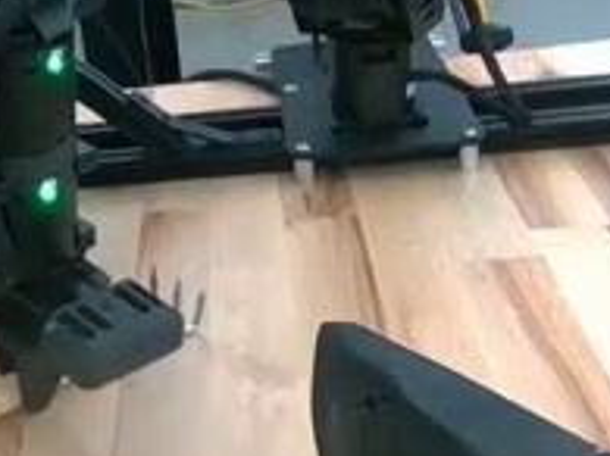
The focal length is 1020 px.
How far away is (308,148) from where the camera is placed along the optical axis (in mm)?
710

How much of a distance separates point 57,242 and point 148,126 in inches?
10.97

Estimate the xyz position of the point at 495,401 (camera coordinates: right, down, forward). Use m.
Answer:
(0.015, 0.014, 0.093)

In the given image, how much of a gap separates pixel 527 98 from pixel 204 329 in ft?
1.07

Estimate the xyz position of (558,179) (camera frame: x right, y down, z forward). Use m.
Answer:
(0.151, -0.031, 0.702)

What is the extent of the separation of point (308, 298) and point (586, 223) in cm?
17.4

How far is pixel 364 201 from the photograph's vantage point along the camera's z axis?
0.69 m

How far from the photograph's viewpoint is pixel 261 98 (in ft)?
2.74

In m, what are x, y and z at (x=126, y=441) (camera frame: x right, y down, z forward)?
(-0.086, 0.103, 0.488)

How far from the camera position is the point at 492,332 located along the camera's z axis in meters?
0.56

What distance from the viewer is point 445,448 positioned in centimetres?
8.6

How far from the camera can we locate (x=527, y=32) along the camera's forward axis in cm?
335.1

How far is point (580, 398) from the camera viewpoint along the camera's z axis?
1.695 ft

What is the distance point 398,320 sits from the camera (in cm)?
57.3

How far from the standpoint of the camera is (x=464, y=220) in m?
0.66

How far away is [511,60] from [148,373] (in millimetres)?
464

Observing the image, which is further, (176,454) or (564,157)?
(564,157)

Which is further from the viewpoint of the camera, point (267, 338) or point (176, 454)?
point (267, 338)

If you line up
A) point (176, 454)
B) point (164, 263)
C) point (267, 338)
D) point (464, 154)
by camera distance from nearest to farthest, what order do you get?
point (176, 454), point (267, 338), point (164, 263), point (464, 154)

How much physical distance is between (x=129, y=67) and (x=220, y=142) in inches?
21.21

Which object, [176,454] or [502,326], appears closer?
[176,454]

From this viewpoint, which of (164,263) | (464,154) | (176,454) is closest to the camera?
(176,454)

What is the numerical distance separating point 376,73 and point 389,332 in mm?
215
